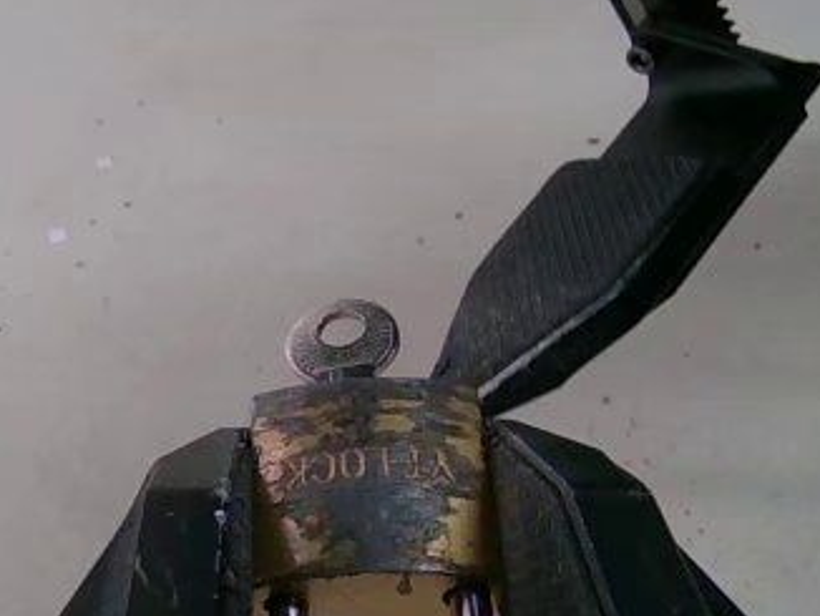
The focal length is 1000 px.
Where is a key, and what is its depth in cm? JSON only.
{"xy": [343, 338], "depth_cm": 11.5}
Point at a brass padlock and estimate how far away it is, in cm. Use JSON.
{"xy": [368, 506], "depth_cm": 9.1}
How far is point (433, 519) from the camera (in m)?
0.090
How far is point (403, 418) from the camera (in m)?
0.096
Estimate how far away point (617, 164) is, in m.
0.136
